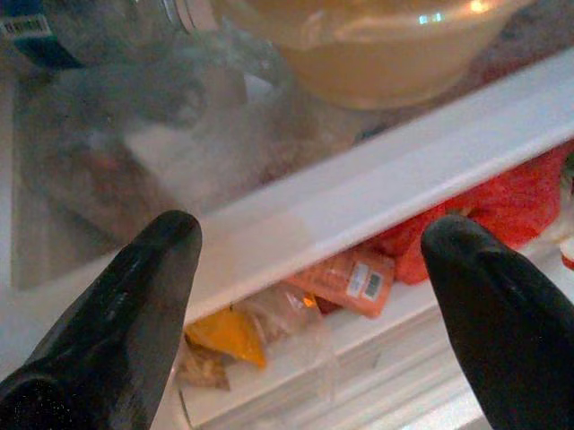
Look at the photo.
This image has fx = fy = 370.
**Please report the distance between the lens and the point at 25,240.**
Somewhere near 15.5 centimetres.

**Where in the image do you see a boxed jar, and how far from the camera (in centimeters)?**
I don't see the boxed jar anywhere in the frame.

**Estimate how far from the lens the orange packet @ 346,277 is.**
The camera is 31.0 centimetres from the orange packet @ 346,277.

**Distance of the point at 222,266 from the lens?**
I'd say 12.4 centimetres.

